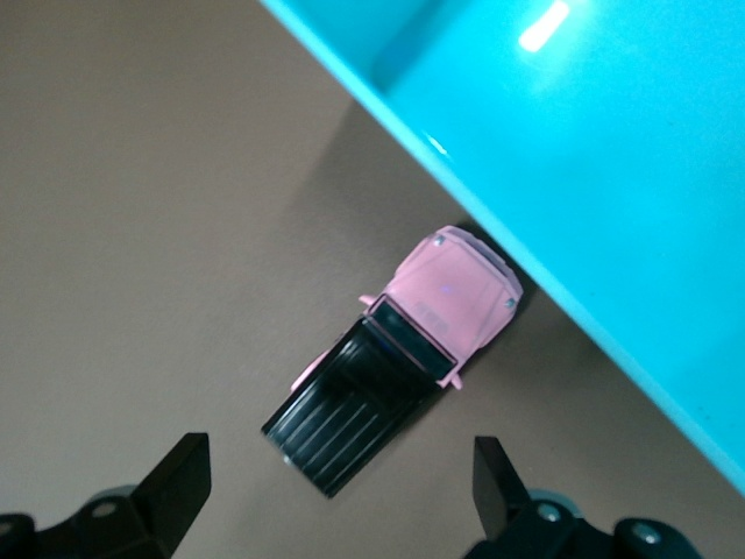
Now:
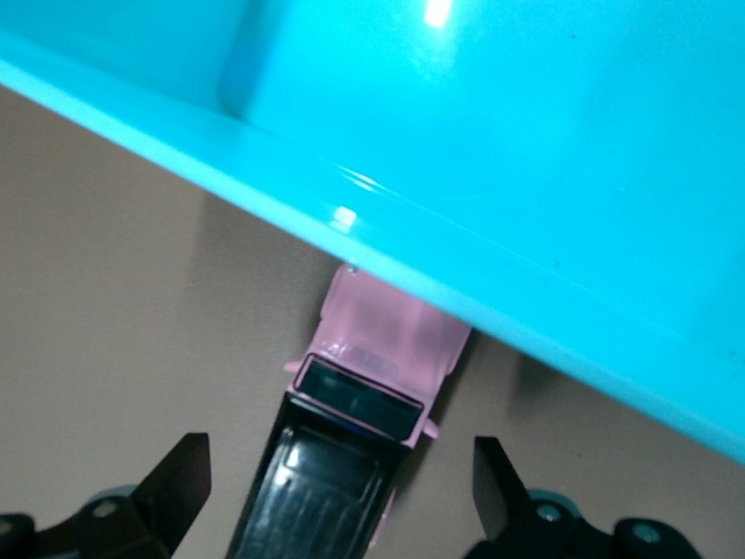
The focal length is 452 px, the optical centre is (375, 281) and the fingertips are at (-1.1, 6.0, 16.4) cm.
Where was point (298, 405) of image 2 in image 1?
[367, 328]
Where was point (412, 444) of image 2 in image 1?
[443, 385]
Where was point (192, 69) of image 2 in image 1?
[364, 43]
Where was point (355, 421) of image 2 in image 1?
[407, 354]
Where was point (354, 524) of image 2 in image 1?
[378, 429]
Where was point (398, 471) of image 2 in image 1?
[423, 404]
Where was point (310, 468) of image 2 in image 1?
[360, 376]
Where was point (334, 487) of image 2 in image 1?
[374, 396]
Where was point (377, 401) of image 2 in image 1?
[424, 347]
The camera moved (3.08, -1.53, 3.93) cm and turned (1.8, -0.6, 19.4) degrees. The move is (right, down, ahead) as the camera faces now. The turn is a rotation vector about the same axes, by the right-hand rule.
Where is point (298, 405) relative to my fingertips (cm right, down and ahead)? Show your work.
In image 1: (367, 328)
Lens distortion: small
Without the rotation = (367, 328) rotated by (-1.8, 0.6, -19.4) degrees = (390, 341)
Disparity in x = 390 − 298 = 92 px
Pixels from centre = 390 − 375 = 15 px
Depth = (focal length × move right − pixels from centre × move ahead) ÷ disparity = (452 × 3.08 − 15 × 3.93) ÷ 92 = (1392.16 − 58.95) ÷ 92 = 1333.21 ÷ 92 = 14.5 cm
Right of the camera = (x − centre x) × depth ÷ focal length = (298 − 375) × 14.5 ÷ 452 = -2.5 cm
Down from the camera = (y − centre y) × depth ÷ focal length = (405 − 281) × 14.5 ÷ 452 = 4.0 cm
Offset = (right, down, depth) − fingertips = (-2.5, 4.0, 14.5) − (-1.1, 6.0, 16.4) = (-1.4, -2.0, -1.9) cm
Would the fingertips close on that exact spot? no
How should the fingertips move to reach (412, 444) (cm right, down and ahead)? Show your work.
In image 1: (443, 385)
Lens distortion: small
Without the rotation = (443, 385) rotated by (-1.8, 0.6, -19.4) degrees = (482, 370)
Disparity in y = 370 − 444 = -74 px
Pixels from centre = 370 − 281 = 89 px
Depth = (focal length × move down − pixels from centre × move ahead) ÷ disparity = (452 × (-1.53) − 89 × 3.93) ÷ (-74) = (-691.56 − 349.77) ÷ (-74) = -1041.33 ÷ (-74) = 14.1 cm
Right of the camera = (x − centre x) × depth ÷ focal length = (412 − 375) × 14.1 ÷ 452 = 1.2 cm
Down from the camera = (y − centre y) × depth ÷ focal length = (444 − 281) × 14.1 ÷ 452 = 5.1 cm
Offset = (right, down, depth) − fingertips = (1.2, 5.1, 14.1) − (-1.1, 6.0, 16.4) = (2.3, -0.9, -2.3) cm
Would the fingertips close on that exact spot? maybe
